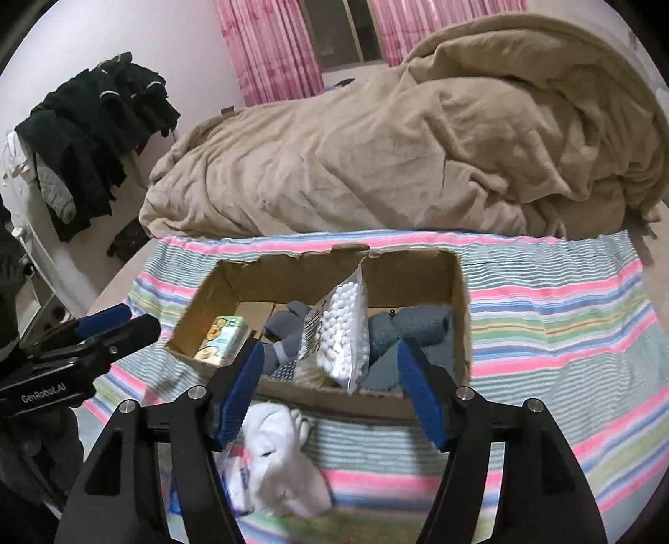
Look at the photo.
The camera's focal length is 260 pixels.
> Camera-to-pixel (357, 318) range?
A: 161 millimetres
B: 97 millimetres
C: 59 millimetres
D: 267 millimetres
A
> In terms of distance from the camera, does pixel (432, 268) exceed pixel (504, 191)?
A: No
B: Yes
A
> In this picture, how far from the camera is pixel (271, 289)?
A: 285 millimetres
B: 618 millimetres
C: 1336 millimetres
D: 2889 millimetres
A
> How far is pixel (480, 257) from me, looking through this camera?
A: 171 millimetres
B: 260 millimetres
B
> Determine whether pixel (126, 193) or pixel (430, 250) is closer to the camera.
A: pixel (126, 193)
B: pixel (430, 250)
B
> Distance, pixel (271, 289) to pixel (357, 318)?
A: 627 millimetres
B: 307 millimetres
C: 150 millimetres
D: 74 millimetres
C
